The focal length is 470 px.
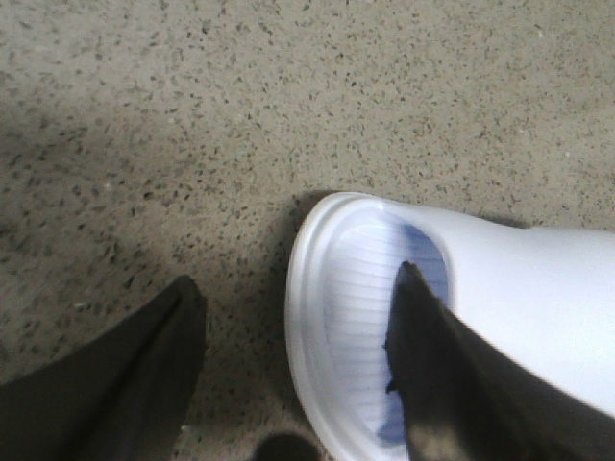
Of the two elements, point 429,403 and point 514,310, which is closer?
point 429,403

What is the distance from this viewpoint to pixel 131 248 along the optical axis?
14.9 centimetres

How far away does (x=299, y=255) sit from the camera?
0.151m

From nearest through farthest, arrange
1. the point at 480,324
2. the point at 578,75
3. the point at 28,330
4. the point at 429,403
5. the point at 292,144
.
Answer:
1. the point at 429,403
2. the point at 28,330
3. the point at 480,324
4. the point at 292,144
5. the point at 578,75

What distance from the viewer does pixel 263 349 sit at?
16.4cm

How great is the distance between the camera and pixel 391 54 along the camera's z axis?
0.215 metres

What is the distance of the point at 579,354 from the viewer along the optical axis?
0.525 ft

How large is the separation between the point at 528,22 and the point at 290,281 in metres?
0.217

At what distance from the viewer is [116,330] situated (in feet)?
0.281

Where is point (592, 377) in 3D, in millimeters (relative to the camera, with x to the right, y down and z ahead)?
(96, 57, 160)

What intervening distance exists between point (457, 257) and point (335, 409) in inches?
2.48

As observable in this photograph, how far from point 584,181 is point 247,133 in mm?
202

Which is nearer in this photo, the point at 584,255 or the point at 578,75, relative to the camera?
the point at 584,255

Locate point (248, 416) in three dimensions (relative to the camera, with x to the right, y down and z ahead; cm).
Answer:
(-2.0, 6.9, 15.7)

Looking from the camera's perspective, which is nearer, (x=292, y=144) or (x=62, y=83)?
(x=62, y=83)

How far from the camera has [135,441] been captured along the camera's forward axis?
0.257 ft

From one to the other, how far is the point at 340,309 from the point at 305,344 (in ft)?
0.056

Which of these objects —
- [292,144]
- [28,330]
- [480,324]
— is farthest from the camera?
[292,144]

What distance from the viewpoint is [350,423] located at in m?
0.150

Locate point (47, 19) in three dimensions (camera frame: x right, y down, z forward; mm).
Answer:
(-82, -59, 149)

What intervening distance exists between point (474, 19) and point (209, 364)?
0.211 m

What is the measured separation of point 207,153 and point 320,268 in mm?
57

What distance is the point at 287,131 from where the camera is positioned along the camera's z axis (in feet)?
0.600
